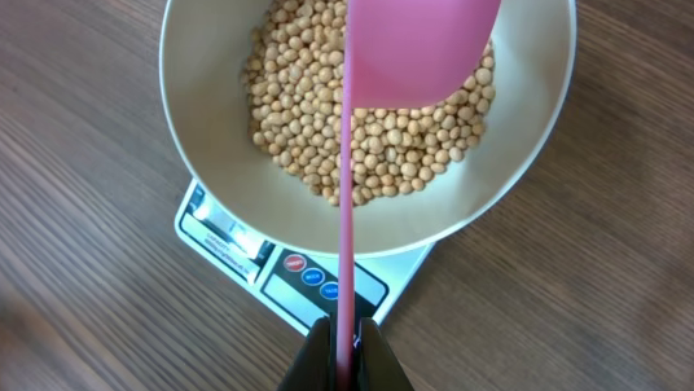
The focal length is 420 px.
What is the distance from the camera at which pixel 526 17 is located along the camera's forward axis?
17.0 centimetres

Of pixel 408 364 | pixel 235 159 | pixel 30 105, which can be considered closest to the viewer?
pixel 235 159

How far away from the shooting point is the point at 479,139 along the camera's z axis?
20.7 centimetres

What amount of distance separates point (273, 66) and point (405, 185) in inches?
3.66

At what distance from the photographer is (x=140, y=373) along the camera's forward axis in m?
0.316

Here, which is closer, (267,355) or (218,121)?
(218,121)

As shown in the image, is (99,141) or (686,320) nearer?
(686,320)

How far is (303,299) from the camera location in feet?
0.863

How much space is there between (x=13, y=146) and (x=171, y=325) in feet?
0.666

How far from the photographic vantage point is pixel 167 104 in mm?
184

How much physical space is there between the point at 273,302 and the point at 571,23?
21.9cm

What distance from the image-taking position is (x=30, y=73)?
0.336 meters

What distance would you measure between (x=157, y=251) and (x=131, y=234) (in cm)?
2.6

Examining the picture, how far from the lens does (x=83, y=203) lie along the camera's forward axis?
325mm

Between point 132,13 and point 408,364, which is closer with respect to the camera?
point 408,364

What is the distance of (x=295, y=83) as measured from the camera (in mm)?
215

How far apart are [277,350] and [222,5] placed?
215 millimetres

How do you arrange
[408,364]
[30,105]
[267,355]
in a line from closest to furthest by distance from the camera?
[408,364] → [267,355] → [30,105]

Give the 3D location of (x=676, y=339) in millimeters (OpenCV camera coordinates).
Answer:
(178, 78, 227)

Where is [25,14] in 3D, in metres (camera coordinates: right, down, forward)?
(-0.263, -0.148, 0.336)

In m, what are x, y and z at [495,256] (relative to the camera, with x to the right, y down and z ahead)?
(0.088, 0.036, 0.249)

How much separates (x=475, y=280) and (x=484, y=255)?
0.052 feet

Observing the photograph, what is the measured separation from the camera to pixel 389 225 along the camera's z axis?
190 millimetres
